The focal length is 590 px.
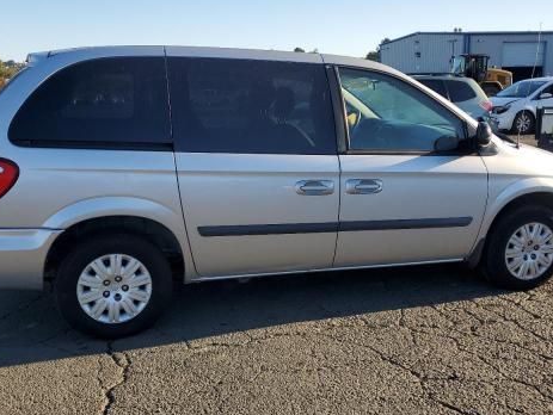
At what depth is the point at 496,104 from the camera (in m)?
17.7

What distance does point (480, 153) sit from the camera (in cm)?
452

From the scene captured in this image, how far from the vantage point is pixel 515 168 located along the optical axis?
4.56 m

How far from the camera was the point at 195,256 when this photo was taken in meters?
3.98

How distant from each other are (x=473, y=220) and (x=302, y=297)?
142 cm

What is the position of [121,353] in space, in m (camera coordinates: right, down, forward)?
(-0.97, 0.92, 3.70)

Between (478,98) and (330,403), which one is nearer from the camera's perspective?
(330,403)

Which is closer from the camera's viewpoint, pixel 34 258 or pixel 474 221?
pixel 34 258

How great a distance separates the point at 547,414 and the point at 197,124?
2.63 meters

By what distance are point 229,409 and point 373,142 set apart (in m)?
2.17

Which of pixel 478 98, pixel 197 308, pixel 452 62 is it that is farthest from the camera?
pixel 452 62

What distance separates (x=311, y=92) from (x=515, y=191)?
5.72ft

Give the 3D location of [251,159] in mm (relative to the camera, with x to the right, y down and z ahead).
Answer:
(-166, -320, 3928)

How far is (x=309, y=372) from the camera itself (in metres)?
3.46

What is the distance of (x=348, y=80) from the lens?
4368 millimetres

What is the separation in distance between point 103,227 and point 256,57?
155cm

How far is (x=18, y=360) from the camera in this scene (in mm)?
3616

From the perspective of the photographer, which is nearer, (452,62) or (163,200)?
(163,200)

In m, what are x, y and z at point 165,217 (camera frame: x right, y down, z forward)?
(-0.72, 0.07, 3.81)

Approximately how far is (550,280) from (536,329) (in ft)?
3.55

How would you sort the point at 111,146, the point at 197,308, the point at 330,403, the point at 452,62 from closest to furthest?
the point at 330,403 < the point at 111,146 < the point at 197,308 < the point at 452,62

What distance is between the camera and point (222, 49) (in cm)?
414

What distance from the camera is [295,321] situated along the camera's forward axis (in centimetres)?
419
